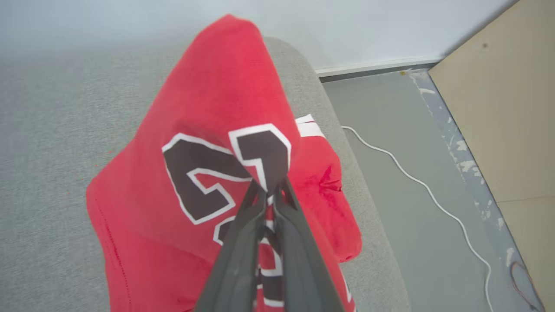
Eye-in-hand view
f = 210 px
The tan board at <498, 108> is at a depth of 77.2 cm.
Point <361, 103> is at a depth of 84.5 cm.
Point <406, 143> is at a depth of 84.5 cm.
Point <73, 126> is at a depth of 21.5 cm.
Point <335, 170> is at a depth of 25.4 cm.
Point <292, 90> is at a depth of 30.9 cm.
